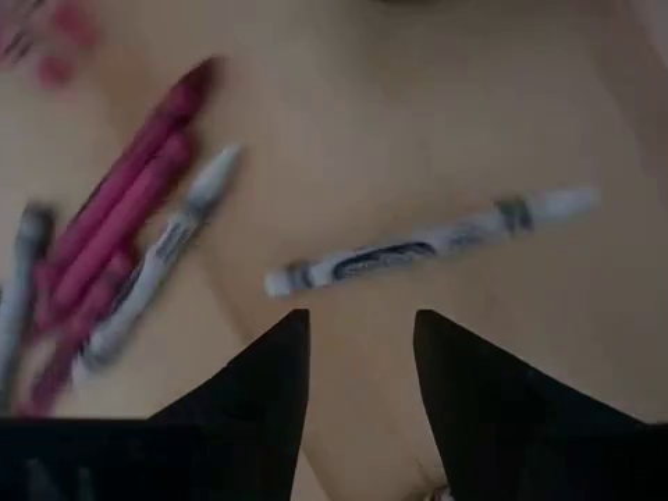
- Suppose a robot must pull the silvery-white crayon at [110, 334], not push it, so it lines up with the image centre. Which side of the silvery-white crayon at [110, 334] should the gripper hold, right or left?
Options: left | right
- right
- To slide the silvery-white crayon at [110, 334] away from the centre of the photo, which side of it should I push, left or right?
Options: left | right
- right
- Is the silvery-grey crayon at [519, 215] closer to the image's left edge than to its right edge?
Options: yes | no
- no
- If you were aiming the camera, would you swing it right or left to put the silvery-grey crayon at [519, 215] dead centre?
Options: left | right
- right
